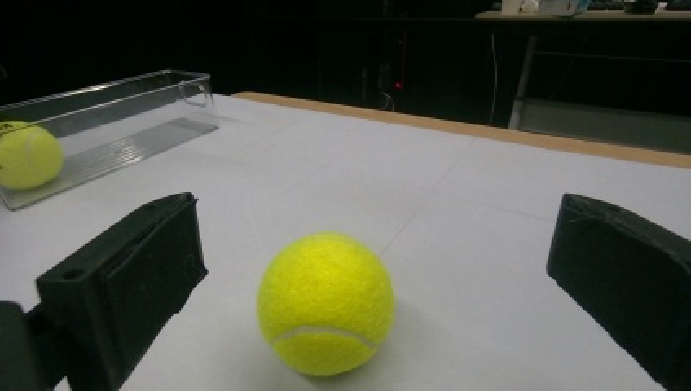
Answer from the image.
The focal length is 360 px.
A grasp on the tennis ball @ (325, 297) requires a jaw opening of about 6.2 centimetres.
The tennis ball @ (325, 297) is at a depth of 14.4 centimetres.
